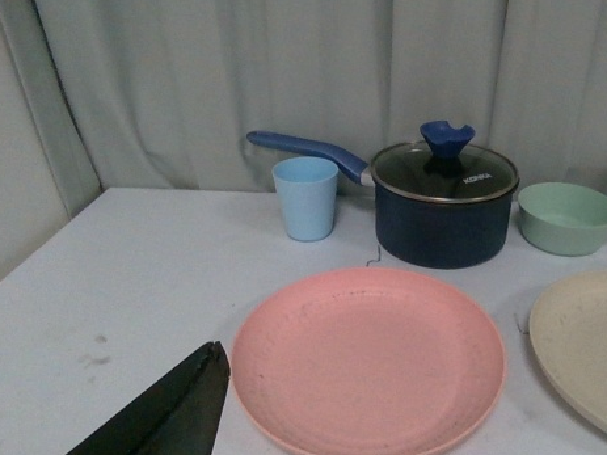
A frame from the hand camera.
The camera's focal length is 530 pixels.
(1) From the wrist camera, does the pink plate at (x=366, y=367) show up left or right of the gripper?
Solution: left
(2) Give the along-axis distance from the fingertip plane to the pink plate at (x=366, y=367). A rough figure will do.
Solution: around 257 mm
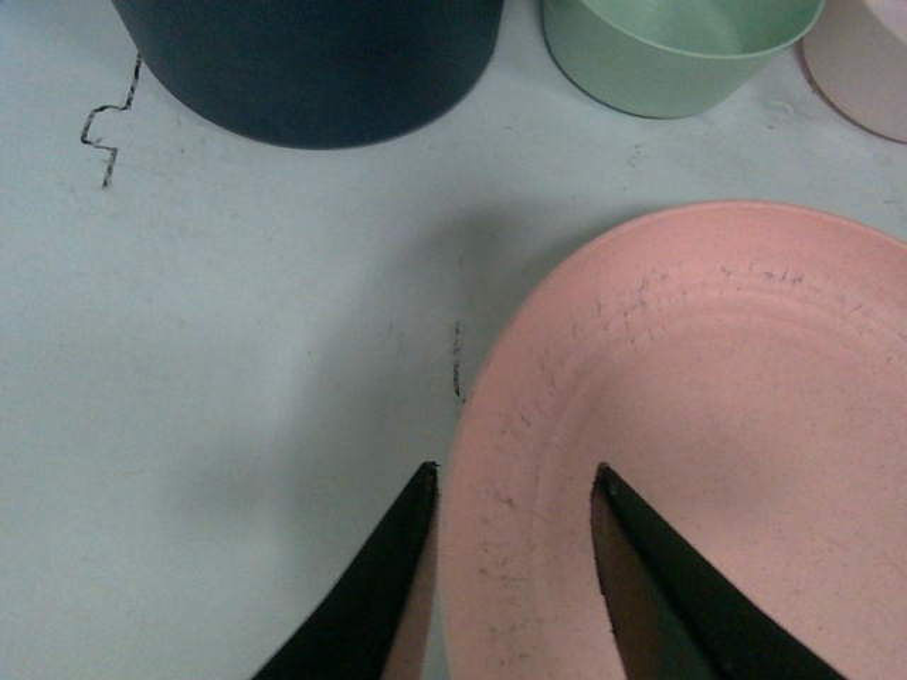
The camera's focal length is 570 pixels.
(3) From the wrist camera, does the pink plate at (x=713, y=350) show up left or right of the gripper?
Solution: right
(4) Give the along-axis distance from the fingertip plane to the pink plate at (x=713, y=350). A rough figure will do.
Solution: around 98 mm
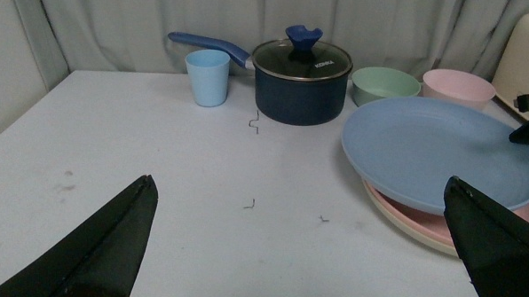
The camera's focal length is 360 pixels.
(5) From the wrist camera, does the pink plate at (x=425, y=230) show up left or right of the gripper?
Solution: right
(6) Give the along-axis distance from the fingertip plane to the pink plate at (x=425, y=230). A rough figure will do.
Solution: around 170 mm
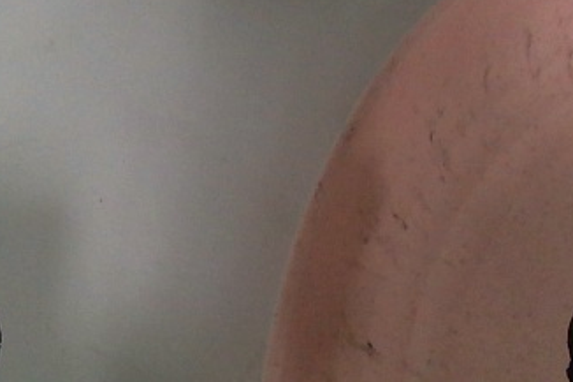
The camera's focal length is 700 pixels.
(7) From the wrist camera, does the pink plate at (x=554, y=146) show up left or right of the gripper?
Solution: right
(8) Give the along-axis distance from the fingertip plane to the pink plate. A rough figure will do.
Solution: around 48 mm
